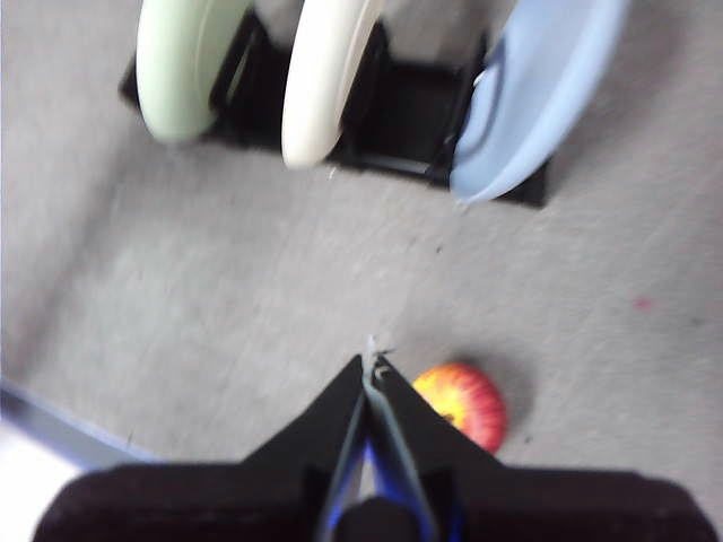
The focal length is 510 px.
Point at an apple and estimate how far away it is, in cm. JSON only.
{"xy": [462, 404], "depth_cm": 33.8}
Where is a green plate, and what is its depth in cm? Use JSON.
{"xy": [182, 62], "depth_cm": 39.5}
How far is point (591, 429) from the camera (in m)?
0.370
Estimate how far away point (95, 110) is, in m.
0.604
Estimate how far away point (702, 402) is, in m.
0.355
